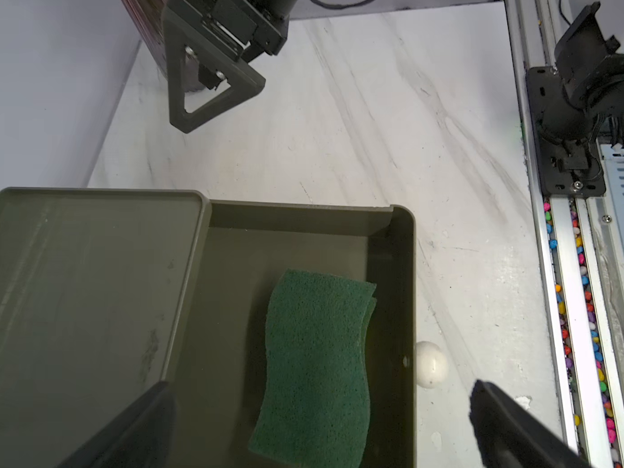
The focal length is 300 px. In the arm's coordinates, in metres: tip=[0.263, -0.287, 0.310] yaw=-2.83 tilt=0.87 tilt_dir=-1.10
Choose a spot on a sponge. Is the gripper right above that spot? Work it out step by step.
Sponge: pixel (314, 413)
Where the gripper would land: (358, 379)
Error right in the picture ≈ -0.027 m
Error up in the picture ≈ -0.019 m
Picture right, in the arm's axes = (cos(yaw), sin(yaw)) = (cos(-2.83), sin(-2.83)) = (-0.952, -0.307)
Picture up, in the arm's axes = (-sin(yaw), cos(yaw)) = (0.307, -0.952)
Move = error right × picture right + error up × picture up = -0.027 × (-0.952, -0.307) + (-0.019) × (0.307, -0.952) = (0.020, 0.026) m
New position = tip + move = (0.263, -0.287) + (0.020, 0.026) = (0.283, -0.261) m
Length of the move = √(0.020² + 0.026²) = 0.033 m
Lined up (within 0.02 m)? 0.033 ≥ 0.02, so no
